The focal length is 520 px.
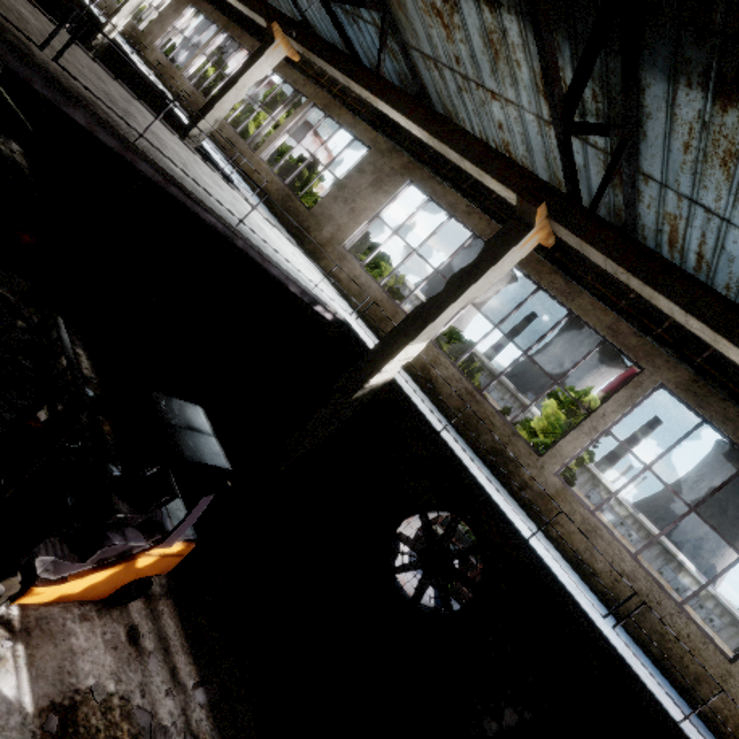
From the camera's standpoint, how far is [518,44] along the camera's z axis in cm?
882

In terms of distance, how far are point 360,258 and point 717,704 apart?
2819cm

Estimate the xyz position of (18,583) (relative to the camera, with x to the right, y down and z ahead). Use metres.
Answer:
(-3.37, 2.04, 4.92)

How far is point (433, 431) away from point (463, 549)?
3.09 metres

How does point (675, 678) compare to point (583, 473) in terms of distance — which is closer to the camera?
point (675, 678)

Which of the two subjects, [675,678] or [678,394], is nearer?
[675,678]

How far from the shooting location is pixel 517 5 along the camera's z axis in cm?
805

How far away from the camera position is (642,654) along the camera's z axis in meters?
8.64

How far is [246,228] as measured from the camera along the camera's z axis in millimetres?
8346

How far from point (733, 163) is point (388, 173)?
914 centimetres

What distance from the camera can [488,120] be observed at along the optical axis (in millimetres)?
12098

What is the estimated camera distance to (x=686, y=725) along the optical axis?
682 centimetres

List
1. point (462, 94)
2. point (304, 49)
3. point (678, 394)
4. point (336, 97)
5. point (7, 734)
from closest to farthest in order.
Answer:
point (7, 734) → point (678, 394) → point (462, 94) → point (304, 49) → point (336, 97)

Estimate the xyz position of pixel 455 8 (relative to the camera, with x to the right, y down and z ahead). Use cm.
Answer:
(162, -683, 953)

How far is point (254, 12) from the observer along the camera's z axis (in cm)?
1477

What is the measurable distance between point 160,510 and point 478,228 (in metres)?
9.76

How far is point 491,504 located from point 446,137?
6.90 m

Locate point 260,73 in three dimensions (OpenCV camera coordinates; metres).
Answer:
(-3.09, -8.39, 14.13)

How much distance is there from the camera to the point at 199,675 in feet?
21.8

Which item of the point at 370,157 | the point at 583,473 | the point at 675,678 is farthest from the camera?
the point at 583,473

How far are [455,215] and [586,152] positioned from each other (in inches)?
151

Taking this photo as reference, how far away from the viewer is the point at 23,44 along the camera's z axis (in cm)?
497
